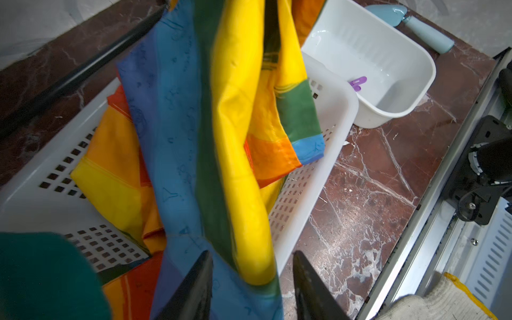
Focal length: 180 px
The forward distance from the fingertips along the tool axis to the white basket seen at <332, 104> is 7 inches.
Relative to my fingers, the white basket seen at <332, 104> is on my right.
